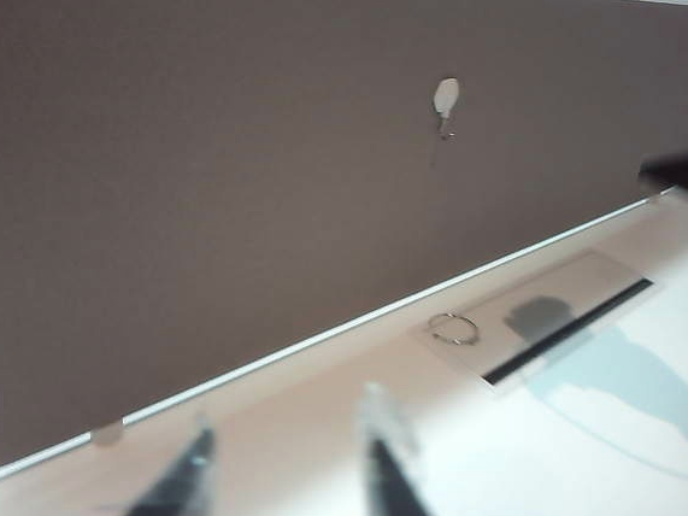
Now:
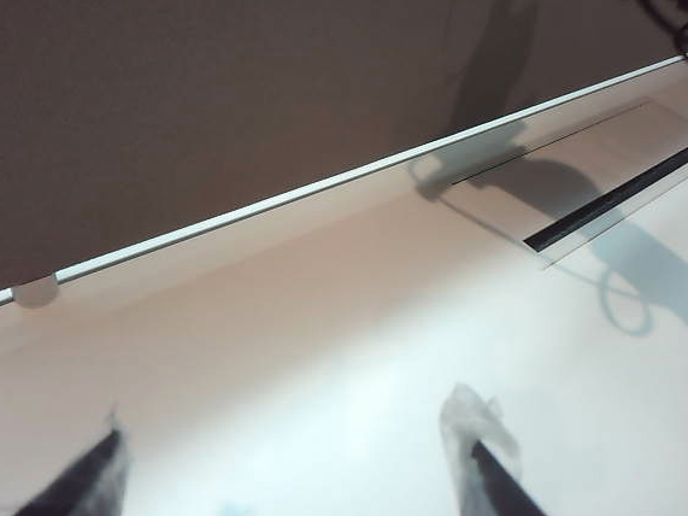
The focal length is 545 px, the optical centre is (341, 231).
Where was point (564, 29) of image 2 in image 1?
[500, 208]
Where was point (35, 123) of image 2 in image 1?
[128, 314]
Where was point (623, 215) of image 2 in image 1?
[566, 350]
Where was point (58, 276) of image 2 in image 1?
[124, 421]
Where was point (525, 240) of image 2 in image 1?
[483, 376]
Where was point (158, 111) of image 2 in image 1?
[204, 299]
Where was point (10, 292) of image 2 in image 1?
[89, 435]
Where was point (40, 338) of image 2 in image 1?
[112, 468]
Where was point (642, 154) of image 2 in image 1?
[584, 298]
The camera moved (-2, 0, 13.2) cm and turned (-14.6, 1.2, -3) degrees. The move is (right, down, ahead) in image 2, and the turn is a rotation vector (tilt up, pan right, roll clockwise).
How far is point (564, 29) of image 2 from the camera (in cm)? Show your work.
Same point in image 1: (500, 208)
Lens distortion: small
With the camera's turn undone = (500, 208) rotated by (14.6, -1.2, 3) degrees = (499, 73)
Disparity in x = 499 - 564 = -65 px
Pixels from centre = 499 - 341 = 158 px
Depth = (focal length · move right - pixels from centre · move ahead) / disparity = (545 · (-2) - 158 · 13.2) / (-65) = (-1090 - 2085.6) / (-65) = -3175.6 / (-65) = 48.9 cm
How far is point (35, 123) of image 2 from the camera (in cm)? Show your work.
Same point in image 1: (128, 314)
Lens distortion: small
With the camera's turn undone = (128, 314) rotated by (14.6, -1.2, 3) degrees = (115, 163)
Disparity in x = 115 - 35 = 80 px
Pixels from centre = 115 - 341 = -226 px
Depth = (focal length · move right - pixels from centre · move ahead) / disparity = (545 · (-2) - (-226) · 13.2) / 80 = (-1090 - (-2983.2)) / 80 = 1893.2 / 80 = 23.7 cm
